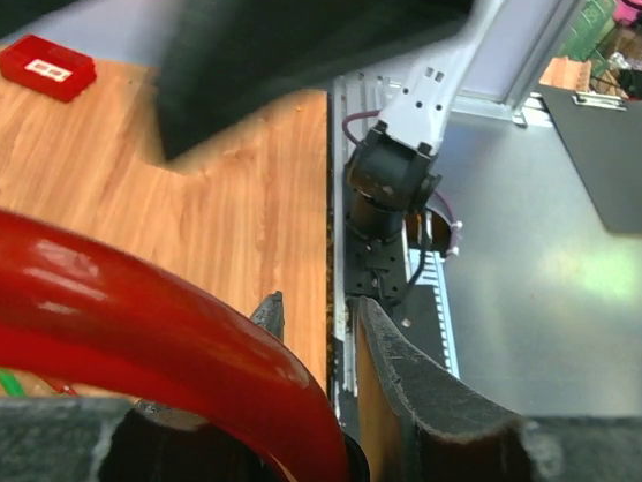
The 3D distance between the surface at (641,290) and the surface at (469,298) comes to 24.1 centimetres.
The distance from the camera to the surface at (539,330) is 55.6 centimetres.
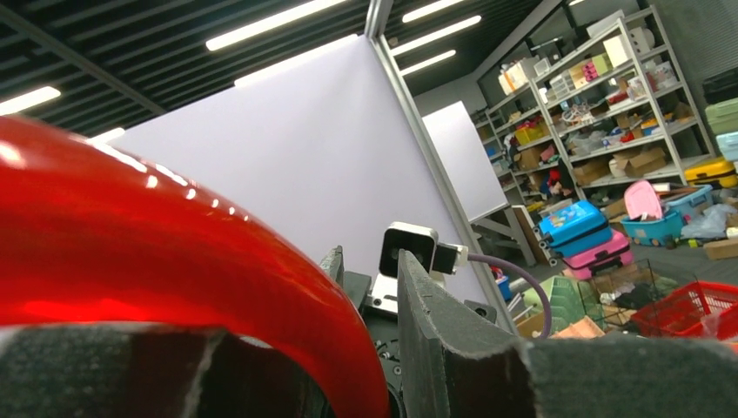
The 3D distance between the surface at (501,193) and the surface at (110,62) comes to 344.8 centimetres.
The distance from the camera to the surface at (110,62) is 228.9 centimetres.
